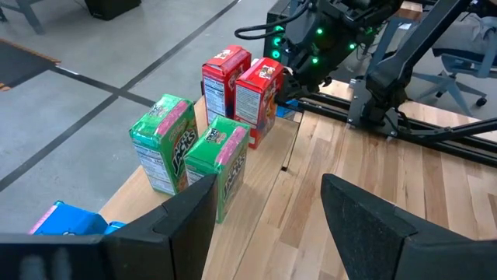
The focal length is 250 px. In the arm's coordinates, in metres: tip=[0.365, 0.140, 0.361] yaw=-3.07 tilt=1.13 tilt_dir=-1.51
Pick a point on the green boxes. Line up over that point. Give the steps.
Green boxes: pixel (221, 164)
Going straight down, the gripper lands: below the image
Gap right in the image ~ -0.036 m
Gap up in the image ~ 0.092 m
Image right, in the arm's axes = (cos(yaw), sin(yaw)) = (cos(-3.07), sin(-3.07)) = (-0.997, -0.072)
Image up, in the arm's axes = (-sin(yaw), cos(yaw)) = (0.072, -0.997)
Move = gap right * image right + gap up * image up = -0.036 * (-0.997, -0.072) + 0.092 * (0.072, -0.997) = (0.043, -0.089) m
Goal = tip + move = (0.365, 0.140) + (0.043, -0.089) = (0.408, 0.051) m
Distance to move = sqrt(0.043**2 + (-0.089)**2) = 0.099 m
Lined up before moving (within 0.02 m)? 0.099 >= 0.02, so no
